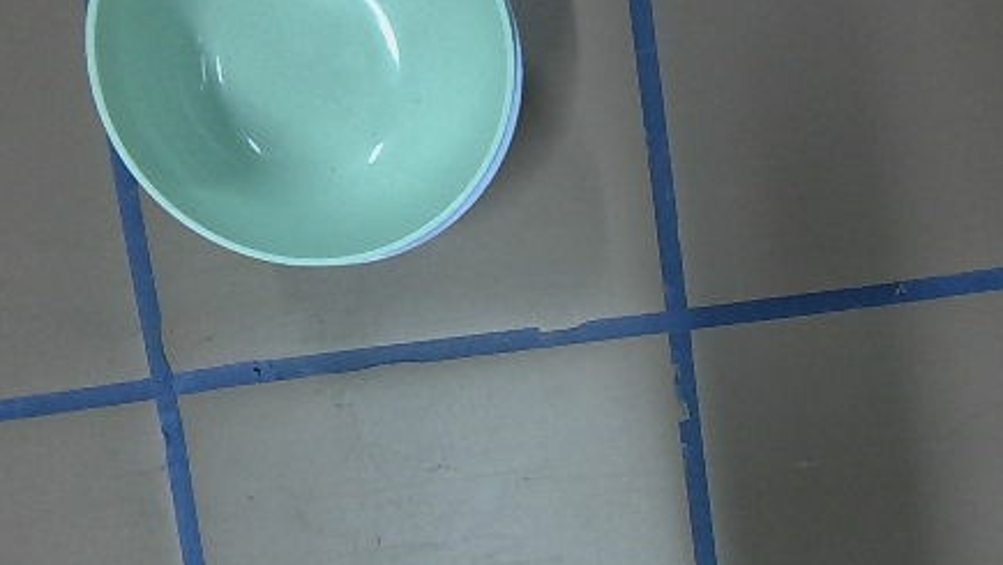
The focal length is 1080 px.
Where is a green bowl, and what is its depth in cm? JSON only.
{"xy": [303, 47], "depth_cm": 46.6}
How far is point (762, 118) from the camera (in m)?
0.483
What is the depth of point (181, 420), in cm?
50.6
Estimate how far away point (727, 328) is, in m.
0.497
